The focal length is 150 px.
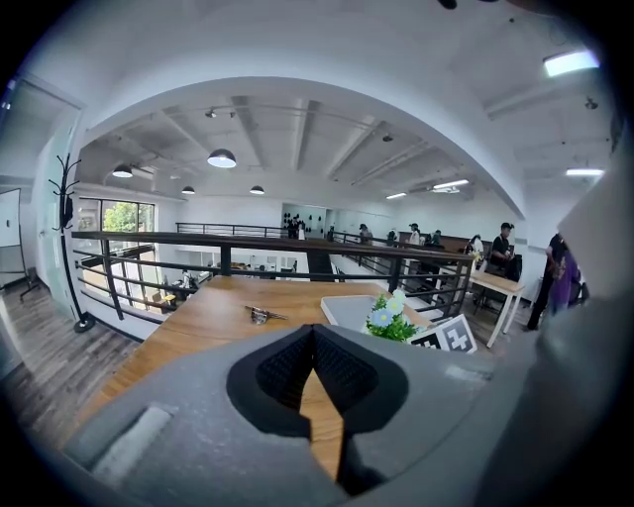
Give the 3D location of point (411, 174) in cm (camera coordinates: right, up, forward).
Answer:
(382.8, 299.8, 489.6)

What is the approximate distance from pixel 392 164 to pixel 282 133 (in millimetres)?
3757

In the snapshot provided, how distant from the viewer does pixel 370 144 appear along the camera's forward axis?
3.772m

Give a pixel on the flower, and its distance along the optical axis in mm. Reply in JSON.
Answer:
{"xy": [389, 316], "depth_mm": 308}

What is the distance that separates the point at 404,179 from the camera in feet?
18.043

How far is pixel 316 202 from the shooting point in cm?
703.0

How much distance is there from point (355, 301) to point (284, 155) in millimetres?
6347

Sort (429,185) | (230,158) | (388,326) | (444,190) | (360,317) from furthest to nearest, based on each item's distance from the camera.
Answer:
(429,185) > (444,190) > (230,158) > (360,317) > (388,326)

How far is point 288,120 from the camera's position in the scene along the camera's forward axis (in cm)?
326.2

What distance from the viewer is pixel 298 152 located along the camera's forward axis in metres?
4.842

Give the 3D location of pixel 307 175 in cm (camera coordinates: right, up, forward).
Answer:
(-29.5, 355.1, 661.1)

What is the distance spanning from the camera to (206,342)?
0.340 m

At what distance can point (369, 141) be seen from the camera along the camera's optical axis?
3.657 metres

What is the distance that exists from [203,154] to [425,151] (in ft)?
24.422

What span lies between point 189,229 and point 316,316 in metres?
8.574

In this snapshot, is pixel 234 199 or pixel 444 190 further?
pixel 234 199

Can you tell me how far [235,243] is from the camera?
0.915m

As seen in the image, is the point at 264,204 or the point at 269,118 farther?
the point at 264,204
